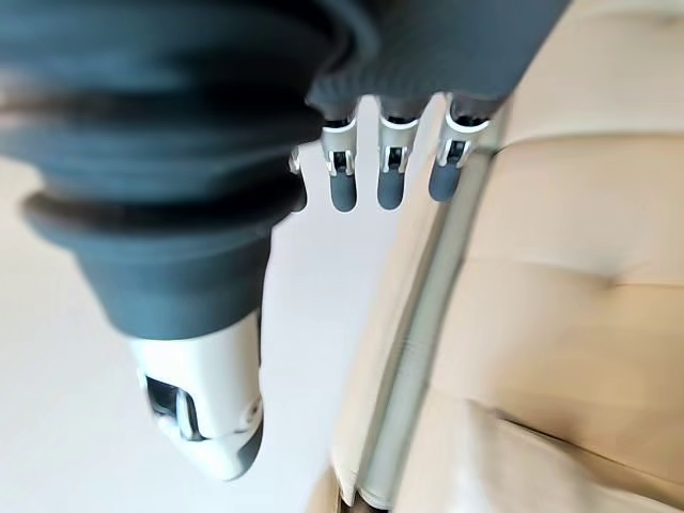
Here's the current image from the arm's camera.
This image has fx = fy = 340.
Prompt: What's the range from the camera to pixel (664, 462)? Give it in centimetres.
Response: 32.0

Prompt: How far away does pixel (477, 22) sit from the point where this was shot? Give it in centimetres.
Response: 5.1

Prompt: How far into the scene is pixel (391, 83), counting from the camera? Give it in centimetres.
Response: 6.6

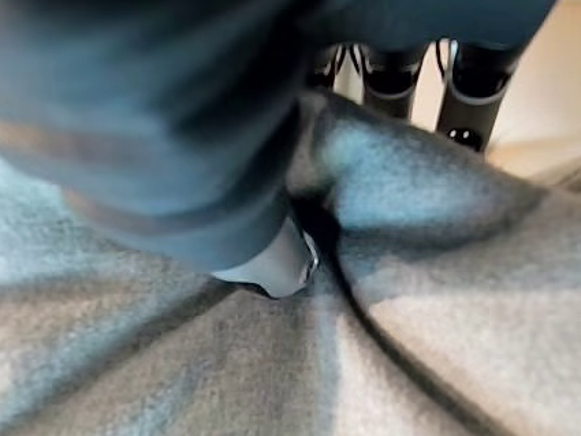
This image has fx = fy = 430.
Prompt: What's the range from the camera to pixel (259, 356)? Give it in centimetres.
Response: 9.7

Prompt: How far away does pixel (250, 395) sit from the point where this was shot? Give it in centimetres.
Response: 9.3

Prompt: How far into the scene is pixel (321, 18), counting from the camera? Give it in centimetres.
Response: 6.5

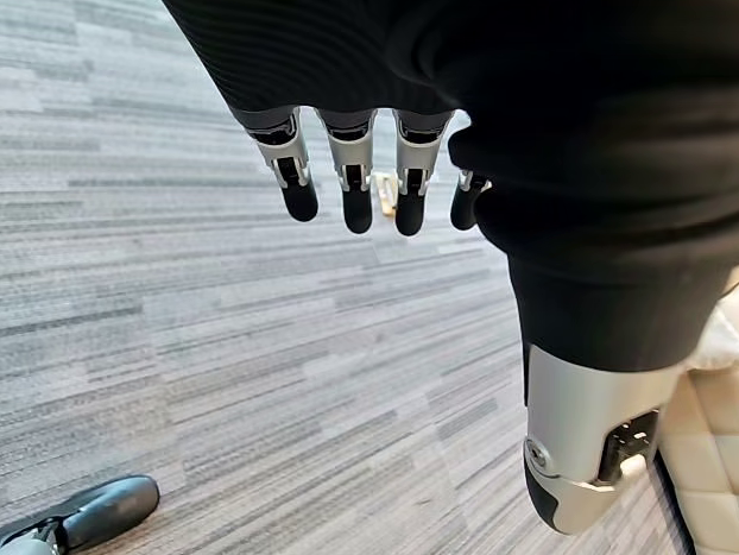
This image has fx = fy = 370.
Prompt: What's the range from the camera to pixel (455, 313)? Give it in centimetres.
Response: 91.3

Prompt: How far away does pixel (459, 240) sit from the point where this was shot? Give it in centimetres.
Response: 100.2

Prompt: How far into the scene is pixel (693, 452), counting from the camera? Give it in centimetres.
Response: 106.9

